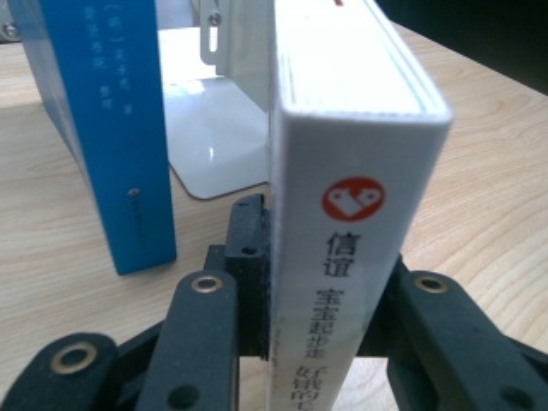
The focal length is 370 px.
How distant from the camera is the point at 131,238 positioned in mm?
151

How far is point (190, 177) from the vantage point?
0.216 metres

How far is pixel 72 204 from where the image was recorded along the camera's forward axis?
0.190 metres

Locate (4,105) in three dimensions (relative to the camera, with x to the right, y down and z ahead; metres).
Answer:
(-0.187, -0.069, 0.246)

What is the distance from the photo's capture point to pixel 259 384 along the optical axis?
13.8 centimetres

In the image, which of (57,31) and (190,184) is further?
(190,184)

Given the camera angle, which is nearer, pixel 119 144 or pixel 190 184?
pixel 119 144

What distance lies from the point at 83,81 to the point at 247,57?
0.194 meters

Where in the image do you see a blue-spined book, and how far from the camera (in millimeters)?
(112,110), 111 millimeters

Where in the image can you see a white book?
(348, 154)

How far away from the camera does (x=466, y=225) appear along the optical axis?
0.735 feet

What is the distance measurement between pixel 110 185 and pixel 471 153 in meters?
0.260

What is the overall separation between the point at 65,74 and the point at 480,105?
0.354 meters

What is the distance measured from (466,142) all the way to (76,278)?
0.284m

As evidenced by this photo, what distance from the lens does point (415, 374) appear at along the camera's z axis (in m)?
0.068

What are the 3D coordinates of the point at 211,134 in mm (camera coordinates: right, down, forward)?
(-43, -48, 249)

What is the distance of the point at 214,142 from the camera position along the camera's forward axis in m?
0.243

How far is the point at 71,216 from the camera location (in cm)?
18.4

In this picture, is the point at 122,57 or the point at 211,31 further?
the point at 211,31
